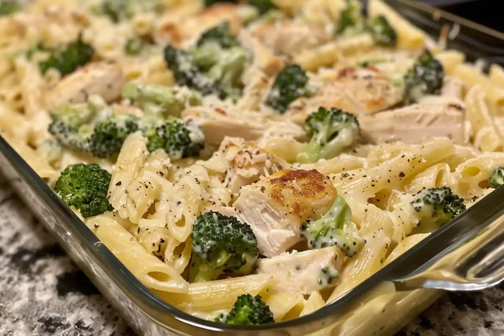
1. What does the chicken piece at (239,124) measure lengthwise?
66 millimeters
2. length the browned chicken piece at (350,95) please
63 millimeters
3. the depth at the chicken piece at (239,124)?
427 millimeters
